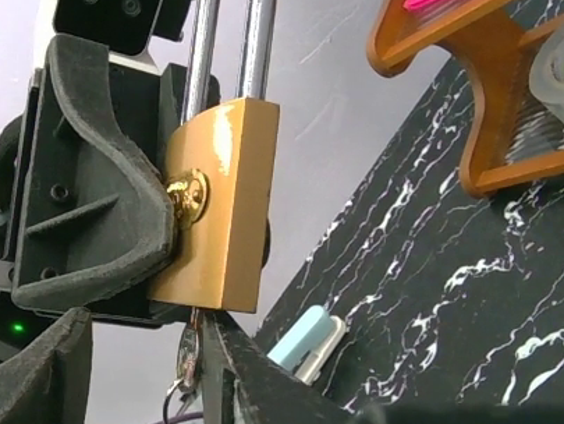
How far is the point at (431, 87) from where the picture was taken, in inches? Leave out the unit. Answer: 30.9
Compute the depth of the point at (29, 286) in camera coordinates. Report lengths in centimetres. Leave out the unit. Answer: 17.5
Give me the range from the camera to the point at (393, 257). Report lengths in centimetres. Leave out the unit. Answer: 65.2
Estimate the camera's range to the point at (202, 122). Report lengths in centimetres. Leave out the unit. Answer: 14.8
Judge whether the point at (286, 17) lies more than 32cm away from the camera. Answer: yes
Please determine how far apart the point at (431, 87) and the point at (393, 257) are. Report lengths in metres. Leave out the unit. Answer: 0.246
